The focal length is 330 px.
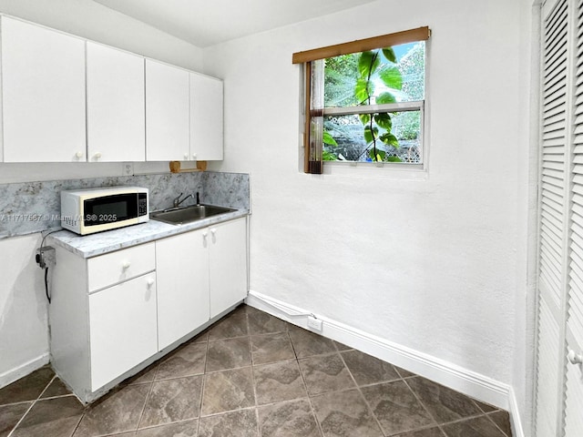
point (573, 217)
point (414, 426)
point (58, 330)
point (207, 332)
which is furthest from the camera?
point (207, 332)

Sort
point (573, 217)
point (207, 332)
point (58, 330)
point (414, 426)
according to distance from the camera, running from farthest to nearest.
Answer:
1. point (207, 332)
2. point (58, 330)
3. point (414, 426)
4. point (573, 217)

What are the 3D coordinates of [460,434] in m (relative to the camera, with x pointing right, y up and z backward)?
(0.88, -1.13, -1.71)

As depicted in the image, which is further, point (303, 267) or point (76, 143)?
point (303, 267)

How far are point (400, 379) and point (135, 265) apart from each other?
1.85 meters

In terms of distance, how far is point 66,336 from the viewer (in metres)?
2.01

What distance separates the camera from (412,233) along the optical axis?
2.14 metres

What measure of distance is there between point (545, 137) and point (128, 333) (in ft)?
7.98

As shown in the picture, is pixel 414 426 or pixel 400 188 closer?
pixel 414 426

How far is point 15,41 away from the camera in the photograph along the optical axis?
1695 mm

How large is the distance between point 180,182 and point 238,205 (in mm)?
586

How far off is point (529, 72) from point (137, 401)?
2717mm

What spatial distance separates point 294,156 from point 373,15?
3.60ft

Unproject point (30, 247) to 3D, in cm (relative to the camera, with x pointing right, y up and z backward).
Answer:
(-166, -18, -209)

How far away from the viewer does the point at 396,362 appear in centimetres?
229

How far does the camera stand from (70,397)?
6.35 feet

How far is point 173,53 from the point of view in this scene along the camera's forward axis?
9.52 ft

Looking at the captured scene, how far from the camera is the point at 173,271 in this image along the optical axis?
91.0 inches

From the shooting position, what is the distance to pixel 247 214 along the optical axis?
2949mm

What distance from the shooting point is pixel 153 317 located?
7.16ft

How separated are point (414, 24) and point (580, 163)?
58.4 inches

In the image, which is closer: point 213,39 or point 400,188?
point 400,188

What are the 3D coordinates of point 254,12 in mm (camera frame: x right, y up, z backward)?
(-268, 1501, -2387)
